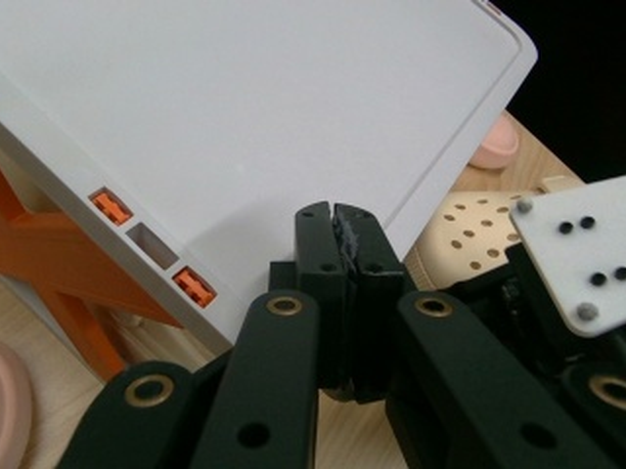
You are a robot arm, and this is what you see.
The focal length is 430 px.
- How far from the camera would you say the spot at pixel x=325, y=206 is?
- The spot at pixel x=325, y=206 sits about 4.1 inches away.
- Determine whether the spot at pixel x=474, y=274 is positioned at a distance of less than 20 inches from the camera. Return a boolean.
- true
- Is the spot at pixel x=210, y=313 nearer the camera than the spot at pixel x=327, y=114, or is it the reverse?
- The spot at pixel x=210, y=313 is closest.
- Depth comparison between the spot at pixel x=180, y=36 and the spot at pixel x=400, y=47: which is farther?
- That would be the spot at pixel x=400, y=47.
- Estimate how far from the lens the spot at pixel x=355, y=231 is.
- It's roughly 3.6 inches from the lens.
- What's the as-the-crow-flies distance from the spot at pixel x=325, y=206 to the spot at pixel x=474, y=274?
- About 8.5 inches.
